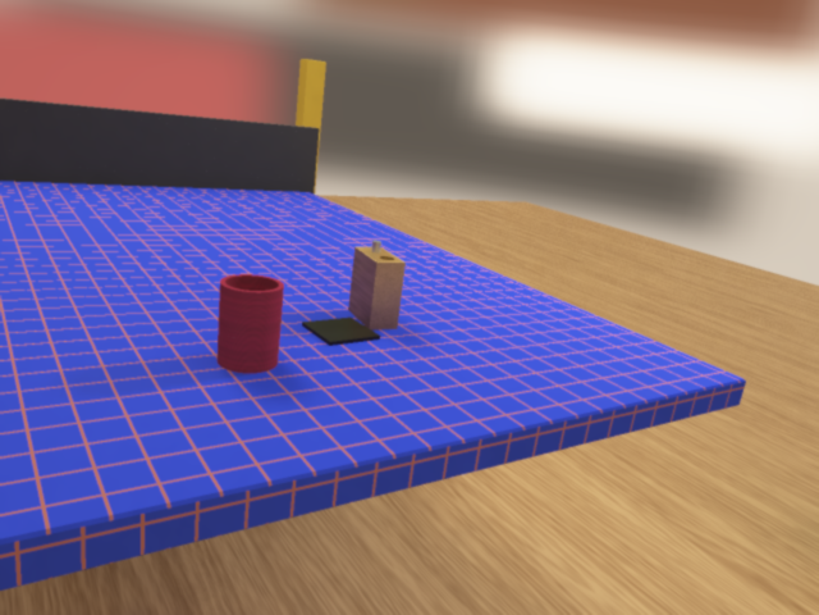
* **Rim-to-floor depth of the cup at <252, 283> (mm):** 62
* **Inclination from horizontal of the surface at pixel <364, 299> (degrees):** 90
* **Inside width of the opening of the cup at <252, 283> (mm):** 42
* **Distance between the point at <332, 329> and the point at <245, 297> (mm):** 143
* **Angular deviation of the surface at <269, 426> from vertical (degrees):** 90
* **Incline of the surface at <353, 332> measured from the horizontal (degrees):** 1
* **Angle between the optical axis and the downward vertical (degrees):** 73
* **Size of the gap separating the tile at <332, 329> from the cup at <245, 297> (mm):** 60
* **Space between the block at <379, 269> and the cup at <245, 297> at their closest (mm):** 124
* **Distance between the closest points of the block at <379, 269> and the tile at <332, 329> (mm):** 4
